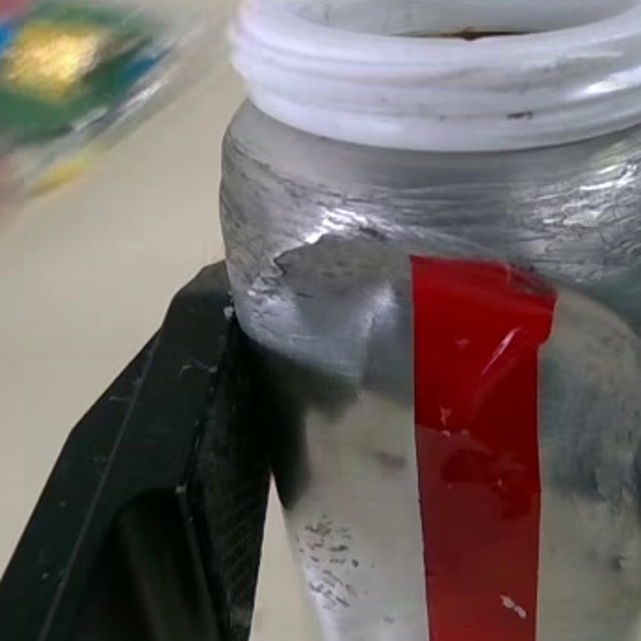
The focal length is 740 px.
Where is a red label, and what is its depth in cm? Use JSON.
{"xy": [480, 398], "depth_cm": 6.1}
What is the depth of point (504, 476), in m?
0.07
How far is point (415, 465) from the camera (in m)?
0.07
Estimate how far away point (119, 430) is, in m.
0.06
